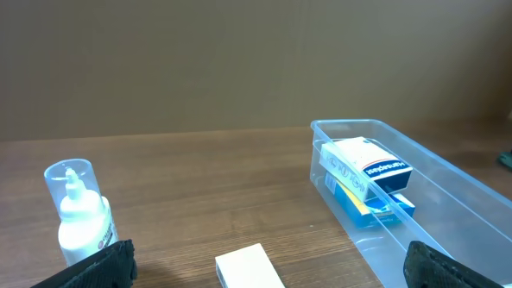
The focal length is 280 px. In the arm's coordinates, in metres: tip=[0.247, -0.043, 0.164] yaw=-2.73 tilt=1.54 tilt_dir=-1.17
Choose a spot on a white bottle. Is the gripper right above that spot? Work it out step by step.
White bottle: at (87, 233)
Going straight down, the gripper lands: below the image
Error right in the image ≈ -0.131 m
Error up in the image ≈ 0.090 m
Image right, in the arm's axes = (cos(yaw), sin(yaw)) = (cos(-2.73), sin(-2.73)) = (-0.916, -0.400)
Image up, in the arm's axes = (-sin(yaw), cos(yaw)) = (0.400, -0.916)
Move = error right × image right + error up × image up = -0.131 × (-0.916, -0.400) + 0.090 × (0.400, -0.916) = (0.156, -0.030) m
New position = tip + move = (0.247, -0.043) + (0.156, -0.030) = (0.403, -0.073) m
Length of the move = √(0.156² + (-0.030)²) = 0.159 m
Lined up (within 0.02 m)? 0.159 ≥ 0.02, so no
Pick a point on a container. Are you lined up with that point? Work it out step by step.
Container: at (467, 221)
Going straight down, the gripper lands: below the image
Error right in the image ≈ 0.240 m
Error up in the image ≈ 0.183 m
Image right, in the arm's axes = (cos(yaw), sin(yaw)) = (cos(-2.73), sin(-2.73)) = (-0.916, -0.400)
Image up, in the arm's axes = (-sin(yaw), cos(yaw)) = (0.400, -0.916)
Move = error right × image right + error up × image up = 0.240 × (-0.916, -0.400) + 0.183 × (0.400, -0.916) = (-0.147, -0.264) m
New position = tip + move = (0.247, -0.043) + (-0.147, -0.264) = (0.100, -0.307) m
Length of the move = √((-0.147)² + (-0.264)²) = 0.302 m
Lined up (within 0.02 m)? 0.302 ≥ 0.02, so no
